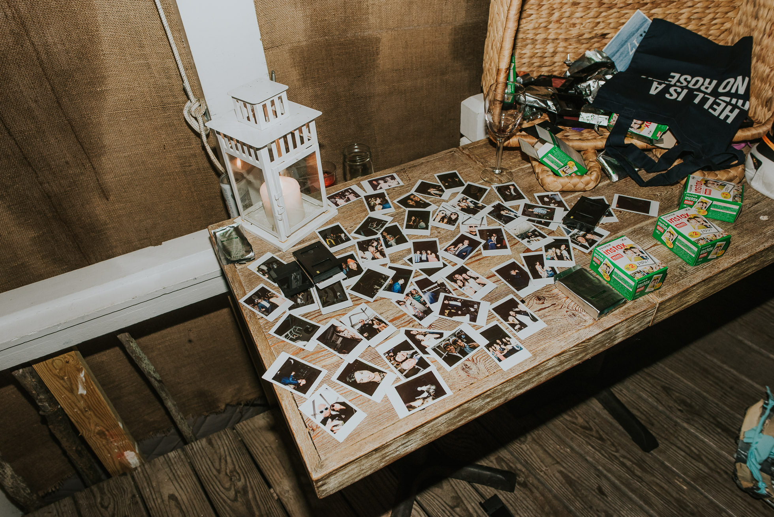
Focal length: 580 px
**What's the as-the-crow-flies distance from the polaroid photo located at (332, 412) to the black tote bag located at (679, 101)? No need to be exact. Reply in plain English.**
A straight line from the polaroid photo located at (332, 412) to the black tote bag located at (679, 101) would be 39 inches long.

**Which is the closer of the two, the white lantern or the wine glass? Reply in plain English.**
Between the wine glass and the white lantern, the nearer to the camera turns out to be the white lantern.

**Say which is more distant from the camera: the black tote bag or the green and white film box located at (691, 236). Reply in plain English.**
Of the two, the black tote bag and the green and white film box located at (691, 236), the farther is the black tote bag.

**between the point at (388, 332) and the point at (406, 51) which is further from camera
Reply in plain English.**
Comparing how far the point at (388, 332) and the point at (406, 51) are from the camera, the farther is the point at (406, 51).

